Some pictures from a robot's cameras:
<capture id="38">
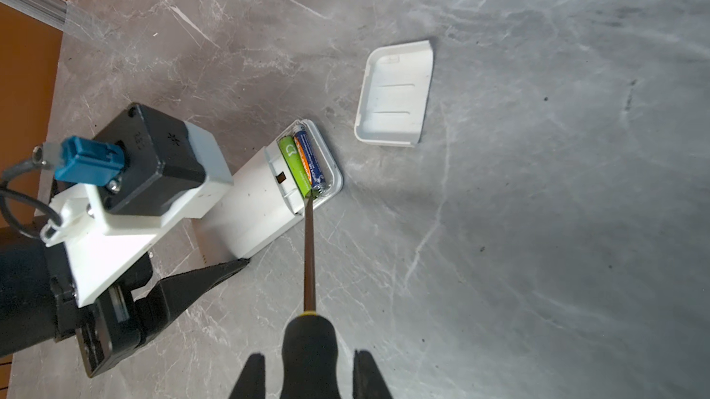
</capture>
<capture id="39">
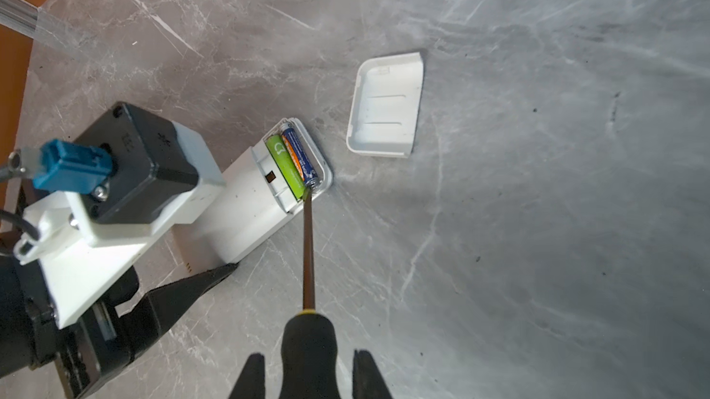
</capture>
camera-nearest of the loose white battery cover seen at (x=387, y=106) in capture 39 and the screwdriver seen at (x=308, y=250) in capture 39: The screwdriver.
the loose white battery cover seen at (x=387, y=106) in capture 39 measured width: 40 mm.
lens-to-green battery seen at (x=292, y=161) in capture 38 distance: 209 mm.
